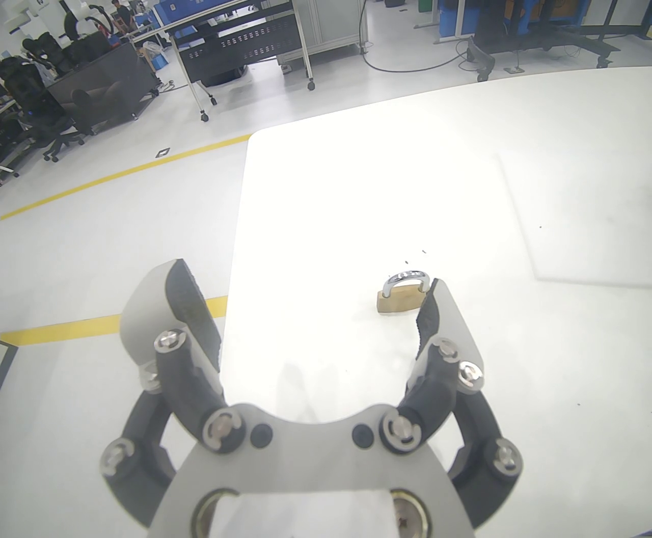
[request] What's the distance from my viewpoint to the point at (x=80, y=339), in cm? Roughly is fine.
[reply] The depth is 113cm.
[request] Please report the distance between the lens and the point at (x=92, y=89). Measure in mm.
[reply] 2525mm or so.
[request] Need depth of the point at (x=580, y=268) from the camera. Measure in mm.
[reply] 217mm from the camera.
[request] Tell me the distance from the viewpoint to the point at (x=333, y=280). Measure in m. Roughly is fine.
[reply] 0.26m or so.
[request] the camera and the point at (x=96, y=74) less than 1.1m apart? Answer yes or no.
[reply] no
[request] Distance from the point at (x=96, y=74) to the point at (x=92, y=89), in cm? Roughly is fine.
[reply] ~19cm
